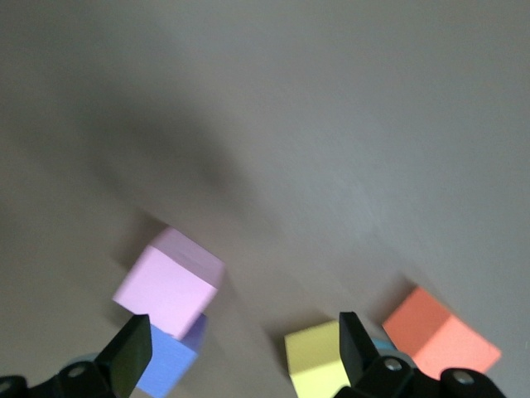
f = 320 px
Operator: Suppose you stand behind the camera facing the same way. Which shoulder, left or right, is the blue block @ (x=174, y=356) farther from? Answer in JSON.
Robot: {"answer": "right"}
Operator: If the aim is to nudge the blue block @ (x=174, y=356) so it ends up further from the orange block @ (x=422, y=327), should the gripper contact the blue block @ (x=174, y=356) on its right or left side from the camera's perspective? Answer in JSON.
Robot: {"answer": "right"}
Operator: Horizontally in the camera view, the space between the end pink block @ (x=175, y=277) and the orange block @ (x=422, y=327) lies on which side of the orange block @ (x=422, y=327), right or left? Answer in JSON.
Robot: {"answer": "left"}
Operator: Which half of the picture (left or right) would you mask so that the end pink block @ (x=175, y=277) stays visible? Answer in JSON.
Robot: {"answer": "right"}
